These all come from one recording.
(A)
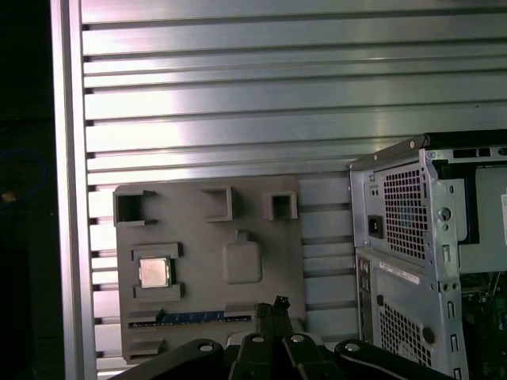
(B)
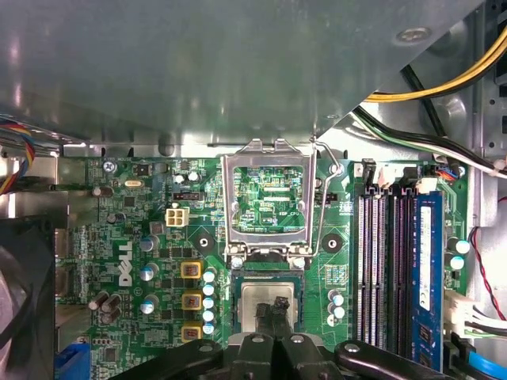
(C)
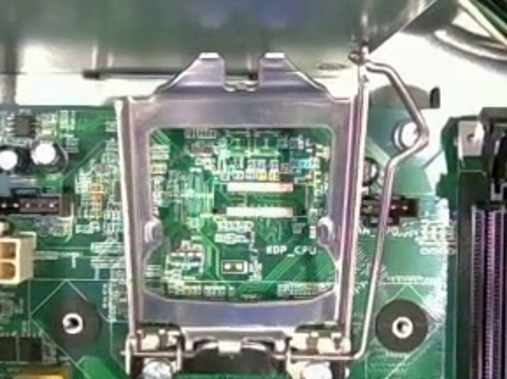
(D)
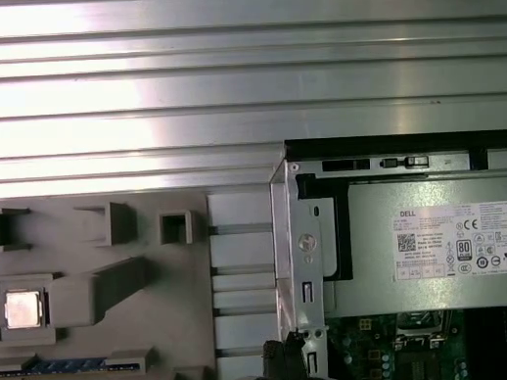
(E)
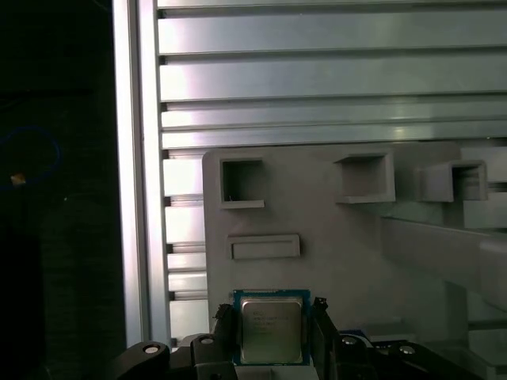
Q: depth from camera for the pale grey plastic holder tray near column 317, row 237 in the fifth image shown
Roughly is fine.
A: about 26 cm
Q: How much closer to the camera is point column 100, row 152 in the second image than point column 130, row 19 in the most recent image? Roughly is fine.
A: 7 cm
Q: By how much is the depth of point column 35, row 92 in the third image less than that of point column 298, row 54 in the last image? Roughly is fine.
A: 11 cm
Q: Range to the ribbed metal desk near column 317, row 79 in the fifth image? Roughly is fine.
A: about 27 cm
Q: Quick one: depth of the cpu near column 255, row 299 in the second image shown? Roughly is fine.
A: about 18 cm
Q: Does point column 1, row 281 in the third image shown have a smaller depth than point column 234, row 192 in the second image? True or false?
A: true
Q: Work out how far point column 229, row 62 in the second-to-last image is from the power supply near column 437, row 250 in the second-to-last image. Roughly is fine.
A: about 27 cm
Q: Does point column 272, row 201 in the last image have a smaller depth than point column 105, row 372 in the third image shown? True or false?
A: false
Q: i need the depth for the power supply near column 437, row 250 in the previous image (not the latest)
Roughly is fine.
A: about 22 cm
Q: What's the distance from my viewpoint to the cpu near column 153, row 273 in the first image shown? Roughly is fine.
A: about 36 cm
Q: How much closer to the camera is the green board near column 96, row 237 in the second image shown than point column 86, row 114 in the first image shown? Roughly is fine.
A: 20 cm
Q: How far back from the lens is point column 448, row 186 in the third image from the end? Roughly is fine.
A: about 16 cm
